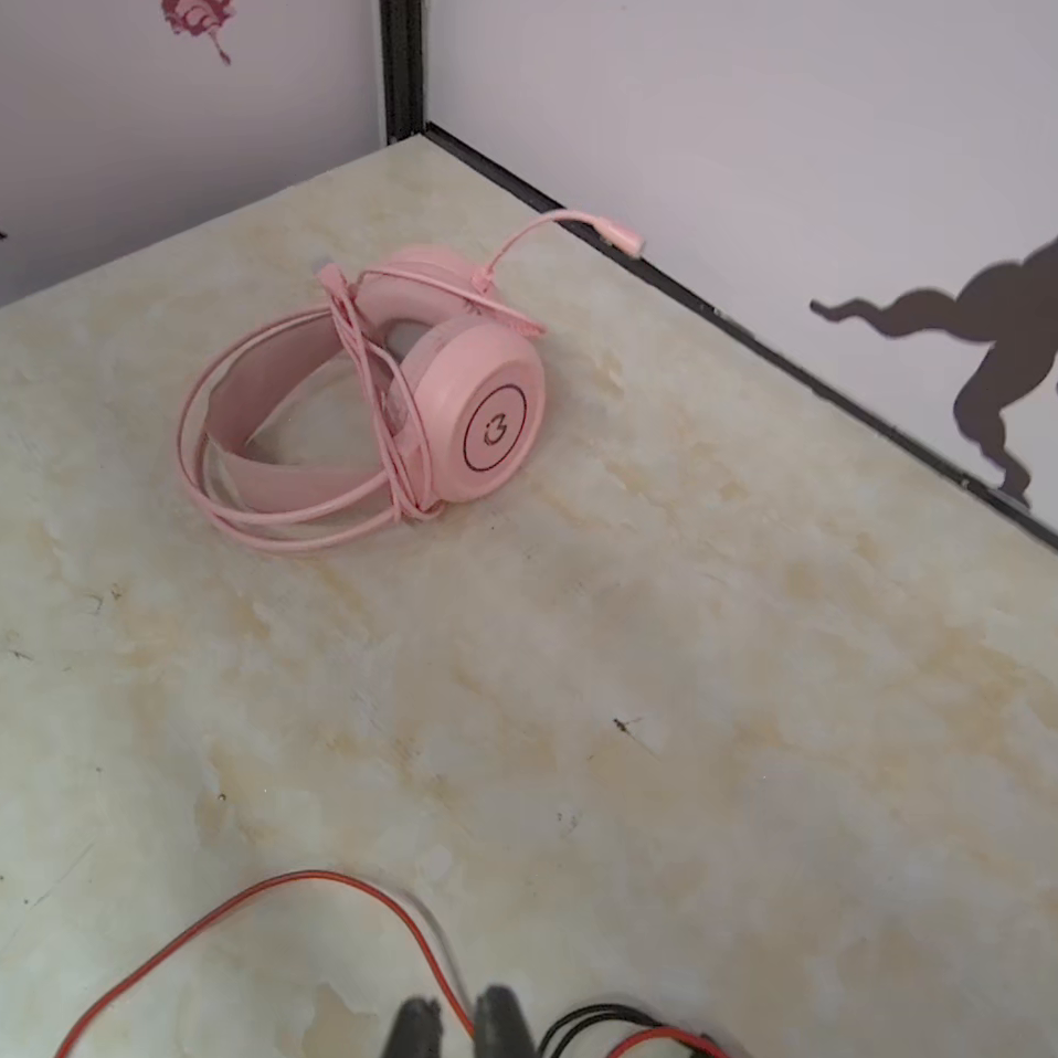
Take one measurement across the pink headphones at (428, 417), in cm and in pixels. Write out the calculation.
Actual size ≈ 14.4 cm
Edge pixels: (382, 263), (454, 501)
Size in pixels = √((454 - 382)² + (501 - 263)²) = 249 px
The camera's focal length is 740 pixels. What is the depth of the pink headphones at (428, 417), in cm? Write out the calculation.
Depth = focal length × actual size / size in pixels = 740 × 14.4 / 249 = 42.8 cm
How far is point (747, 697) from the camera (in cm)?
40.3
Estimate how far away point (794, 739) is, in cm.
39.1
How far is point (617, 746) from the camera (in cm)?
38.7
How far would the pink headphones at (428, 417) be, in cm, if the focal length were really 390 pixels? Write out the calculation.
Depth = focal length × actual size / size in pixels = 390 × 14.4 / 249 = 22.6 cm
